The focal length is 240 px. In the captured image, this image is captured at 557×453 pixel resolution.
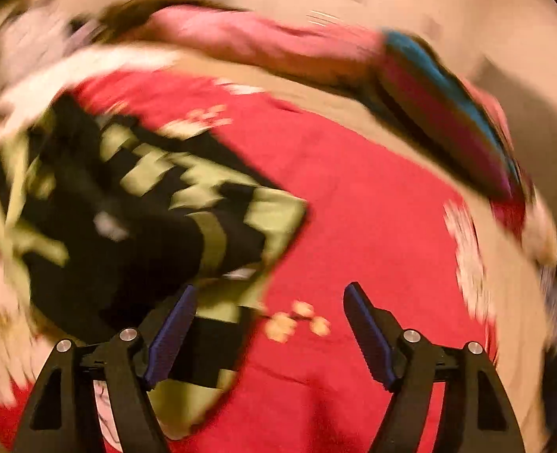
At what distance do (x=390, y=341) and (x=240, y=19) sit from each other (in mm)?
931

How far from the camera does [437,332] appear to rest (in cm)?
20.2

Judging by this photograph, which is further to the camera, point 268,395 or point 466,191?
point 466,191

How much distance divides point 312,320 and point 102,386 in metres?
0.171

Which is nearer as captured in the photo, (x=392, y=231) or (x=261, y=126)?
(x=392, y=231)

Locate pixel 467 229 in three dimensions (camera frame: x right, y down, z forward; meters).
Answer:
(0.337, 0.006, 0.333)

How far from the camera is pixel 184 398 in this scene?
120 millimetres

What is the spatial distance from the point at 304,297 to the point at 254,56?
693 millimetres

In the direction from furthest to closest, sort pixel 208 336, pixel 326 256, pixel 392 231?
pixel 392 231 > pixel 326 256 > pixel 208 336

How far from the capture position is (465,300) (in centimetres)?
23.9

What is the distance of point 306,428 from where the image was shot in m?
0.125

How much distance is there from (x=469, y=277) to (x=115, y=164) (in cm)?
48.6

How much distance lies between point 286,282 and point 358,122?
0.456 meters

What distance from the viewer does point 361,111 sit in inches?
22.77

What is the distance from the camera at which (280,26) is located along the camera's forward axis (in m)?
0.591

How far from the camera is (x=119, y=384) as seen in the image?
0.148 ft

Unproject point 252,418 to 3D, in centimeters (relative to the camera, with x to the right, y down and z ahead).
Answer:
(-1.6, 12.9, 12.4)

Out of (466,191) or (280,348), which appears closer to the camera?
(280,348)

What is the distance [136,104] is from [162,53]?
1.485ft

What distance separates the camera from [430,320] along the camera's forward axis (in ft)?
0.686

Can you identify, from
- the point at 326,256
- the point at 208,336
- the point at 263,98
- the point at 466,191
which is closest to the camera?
the point at 208,336

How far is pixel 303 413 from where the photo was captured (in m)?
0.133

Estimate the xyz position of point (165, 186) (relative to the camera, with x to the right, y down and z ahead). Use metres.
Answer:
(-0.112, -0.040, 0.218)
